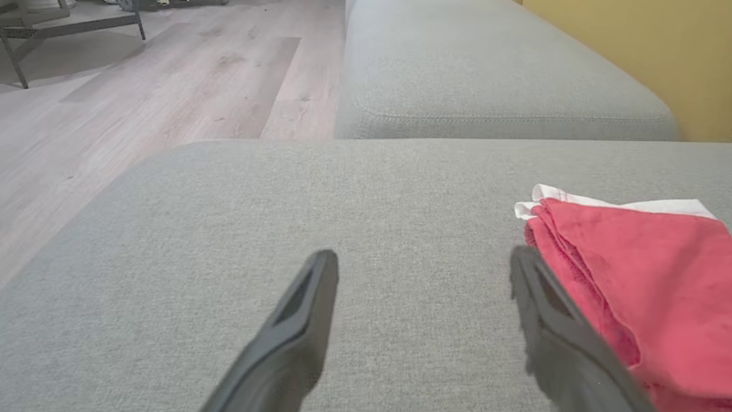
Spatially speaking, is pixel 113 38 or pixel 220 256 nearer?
pixel 220 256

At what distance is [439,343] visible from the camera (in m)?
0.255

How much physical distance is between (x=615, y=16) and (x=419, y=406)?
1035 mm

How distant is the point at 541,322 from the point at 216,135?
143.4cm

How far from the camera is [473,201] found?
373 mm

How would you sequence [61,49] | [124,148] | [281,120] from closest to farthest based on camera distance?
[124,148] < [281,120] < [61,49]

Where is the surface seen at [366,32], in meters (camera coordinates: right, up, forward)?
(0.004, 0.401, 1.038)

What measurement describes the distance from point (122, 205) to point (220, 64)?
5.728 ft

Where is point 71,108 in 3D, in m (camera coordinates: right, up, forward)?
(-0.977, 0.323, 1.587)

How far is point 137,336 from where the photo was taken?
280mm

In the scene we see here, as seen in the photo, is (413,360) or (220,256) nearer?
(413,360)

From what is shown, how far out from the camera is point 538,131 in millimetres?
658

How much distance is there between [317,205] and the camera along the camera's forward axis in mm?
383

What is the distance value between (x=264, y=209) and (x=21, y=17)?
3166 millimetres

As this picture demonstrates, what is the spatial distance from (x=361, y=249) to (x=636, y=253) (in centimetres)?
18.4

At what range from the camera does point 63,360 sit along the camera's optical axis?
0.272 metres

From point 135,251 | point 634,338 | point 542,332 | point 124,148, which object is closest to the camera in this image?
point 542,332

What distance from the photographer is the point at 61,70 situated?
6.383 feet

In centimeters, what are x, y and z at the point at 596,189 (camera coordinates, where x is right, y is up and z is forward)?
(21.1, 1.6, 38.1)

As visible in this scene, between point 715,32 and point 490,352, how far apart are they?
731 mm

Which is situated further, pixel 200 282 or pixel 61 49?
pixel 61 49

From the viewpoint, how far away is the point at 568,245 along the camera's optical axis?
24.0 cm

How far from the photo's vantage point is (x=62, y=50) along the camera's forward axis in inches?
86.34
